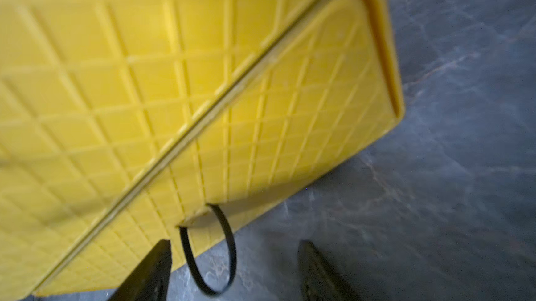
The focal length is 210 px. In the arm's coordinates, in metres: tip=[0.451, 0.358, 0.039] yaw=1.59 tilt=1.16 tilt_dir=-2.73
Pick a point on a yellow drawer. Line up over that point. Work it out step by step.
Yellow drawer: at (288, 124)
Going straight down, the gripper lands at: (265, 251)
Error right in the image ≈ 0.045 m
Error up in the image ≈ 0.031 m
Image right, in the arm's axes = (cos(yaw), sin(yaw)) = (cos(1.59), sin(1.59)) = (-0.019, 1.000)
Image up, in the arm's axes = (-sin(yaw), cos(yaw)) = (-1.000, -0.019)
Move = error right · image right + error up · image up = 0.045 · (-0.019, 1.000) + 0.031 · (-1.000, -0.019) = (-0.032, 0.044) m
New position = tip + move = (0.451, 0.358) + (-0.032, 0.044) = (0.419, 0.402) m
Distance to move = √((-0.032)² + 0.044²) = 0.054 m
Lined up before moving (within 0.02 m)? 0.054 ≥ 0.02, so no
